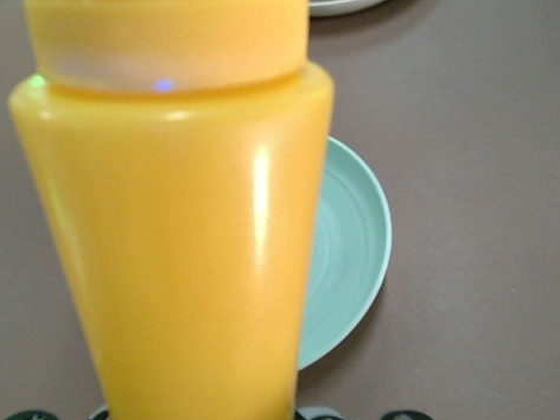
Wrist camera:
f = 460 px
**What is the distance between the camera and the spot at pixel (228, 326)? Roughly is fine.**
7 centimeters.

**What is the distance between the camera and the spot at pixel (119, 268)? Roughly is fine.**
6 centimeters.

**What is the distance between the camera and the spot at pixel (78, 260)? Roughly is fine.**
7 centimeters.

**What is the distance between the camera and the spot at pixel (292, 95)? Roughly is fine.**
7 centimeters.

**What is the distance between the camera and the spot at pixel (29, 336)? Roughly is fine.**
31 centimeters.

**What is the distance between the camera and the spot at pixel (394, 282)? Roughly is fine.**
28 centimeters.

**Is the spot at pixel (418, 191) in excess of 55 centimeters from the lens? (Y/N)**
N

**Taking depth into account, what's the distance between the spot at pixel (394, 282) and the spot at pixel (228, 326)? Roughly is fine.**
Around 23 centimeters.

